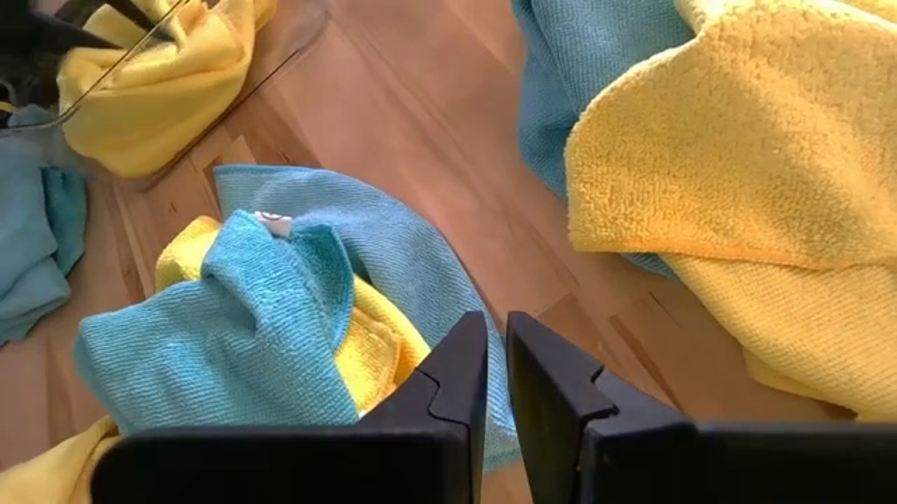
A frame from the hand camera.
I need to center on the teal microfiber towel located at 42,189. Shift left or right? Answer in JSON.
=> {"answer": "left"}
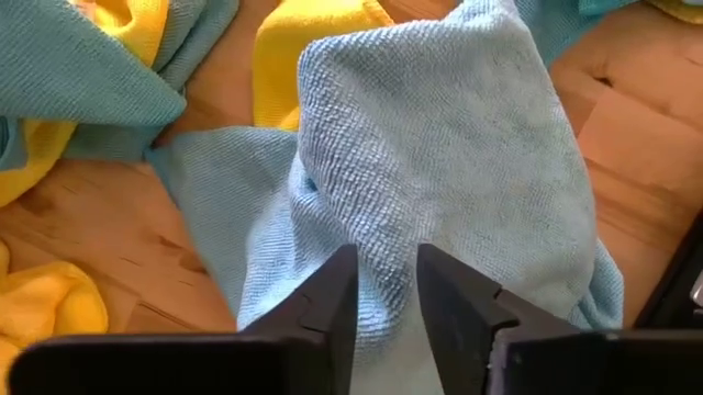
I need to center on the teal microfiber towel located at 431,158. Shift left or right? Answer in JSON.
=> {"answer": "right"}
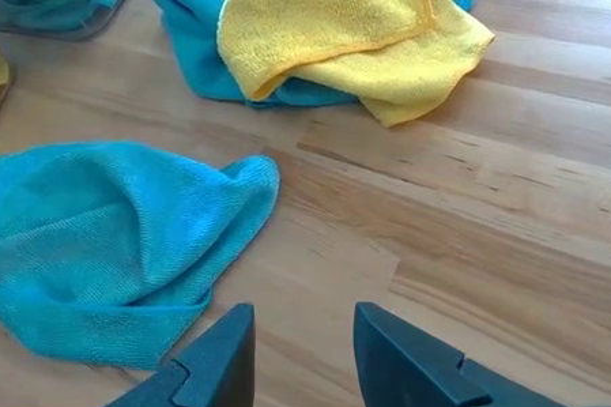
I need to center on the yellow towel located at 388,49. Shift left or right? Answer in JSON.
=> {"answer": "right"}
